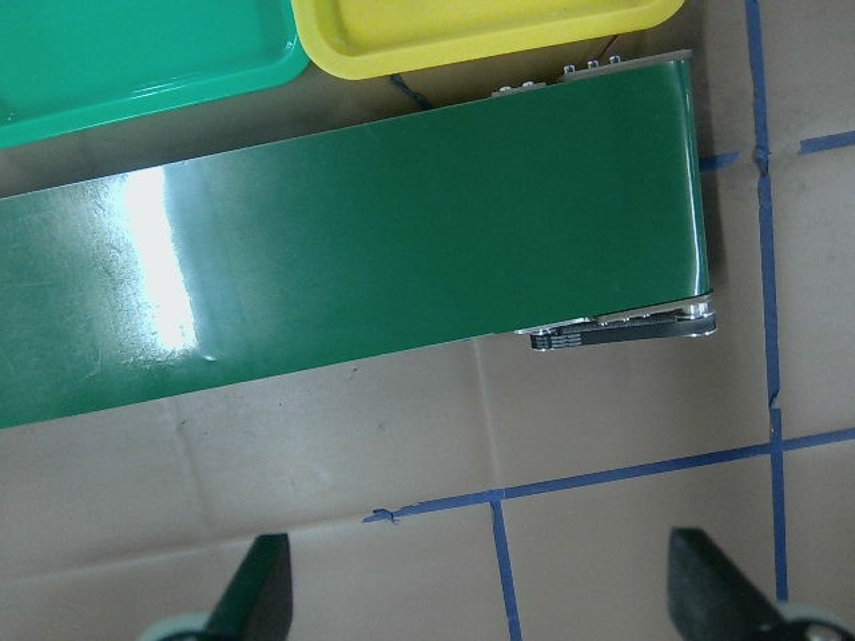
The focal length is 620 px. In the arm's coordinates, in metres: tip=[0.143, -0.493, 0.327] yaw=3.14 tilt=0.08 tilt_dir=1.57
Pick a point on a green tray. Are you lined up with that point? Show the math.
Green tray: pixel (90, 63)
Where the gripper would land: (449, 341)
Gap right in the image ≈ -0.249 m
Gap up in the image ≈ 0.196 m
Image right, in the arm's axes = (cos(yaw), sin(yaw)) = (cos(3.14), sin(3.14)) = (-1.000, 0.002)
Image up, in the arm's axes = (-sin(yaw), cos(yaw)) = (-0.002, -1.000)
Move = gap right * image right + gap up * image up = -0.249 * (-1.000, 0.002) + 0.196 * (-0.002, -1.000) = (0.249, -0.196) m
New position = tip + move = (0.143, -0.493) + (0.249, -0.196) = (0.392, -0.689) m
Length of the move = sqrt(0.249^2 + (-0.196)^2) = 0.317 m
Lined up (within 0.02 m)? 0.317 >= 0.02, so no
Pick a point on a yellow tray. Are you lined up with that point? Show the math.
Yellow tray: pixel (354, 39)
Where the gripper would land: (449, 341)
Gap right in the image ≈ -0.061 m
Gap up in the image ≈ 0.208 m
Image right, in the arm's axes = (cos(yaw), sin(yaw)) = (cos(3.14), sin(3.14)) = (-1.000, 0.002)
Image up, in the arm's axes = (-sin(yaw), cos(yaw)) = (-0.002, -1.000)
Move = gap right * image right + gap up * image up = -0.061 * (-1.000, 0.002) + 0.208 * (-0.002, -1.000) = (0.061, -0.208) m
New position = tip + move = (0.143, -0.493) + (0.061, -0.208) = (0.204, -0.701) m
Length of the move = sqrt(0.061^2 + (-0.208)^2) = 0.217 m
Lined up (within 0.02 m)? 0.217 >= 0.02, so no
